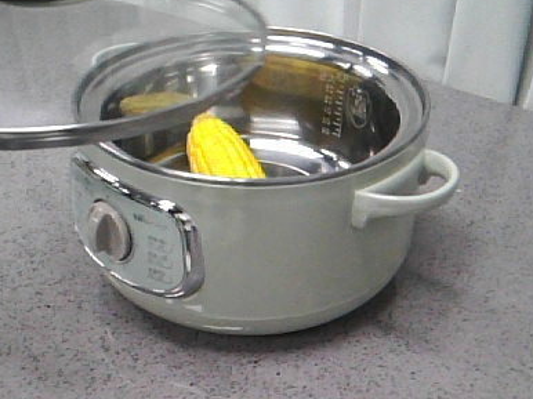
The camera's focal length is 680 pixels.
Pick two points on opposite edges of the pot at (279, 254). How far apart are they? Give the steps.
Physical size: about 24.1 cm
Edge pixels: (118, 291), (427, 97)
Size in pixels = sqrt((427 - 118)^2 + (291 - 97)^2) = 365 px
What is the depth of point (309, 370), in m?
0.450
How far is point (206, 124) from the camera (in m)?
0.521
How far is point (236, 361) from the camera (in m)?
0.456
